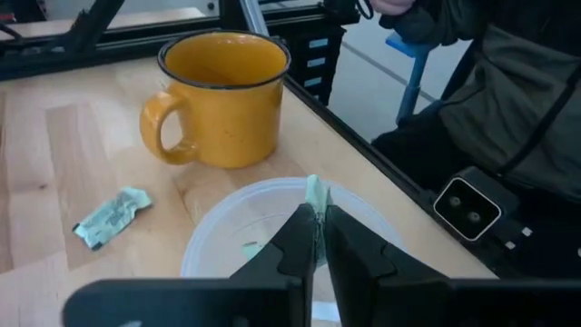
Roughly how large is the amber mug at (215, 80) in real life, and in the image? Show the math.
True size ≈ 12.7 cm
Edges: (203, 162), (224, 31)
Size in the image = √((224 − 203)² + (162 − 31)²) = 133 px
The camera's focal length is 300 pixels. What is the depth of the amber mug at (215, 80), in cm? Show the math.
Distance = focal length × true size ÷ size in the image = 300 × 12.7 ÷ 133 = 28.6 cm
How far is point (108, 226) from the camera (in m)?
0.227
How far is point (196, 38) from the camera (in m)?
0.270
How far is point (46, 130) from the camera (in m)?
0.298
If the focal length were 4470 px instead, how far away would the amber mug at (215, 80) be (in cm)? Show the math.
Distance = focal length × true size ÷ size in the image = 4470 × 12.7 ÷ 133 = 426.8 cm
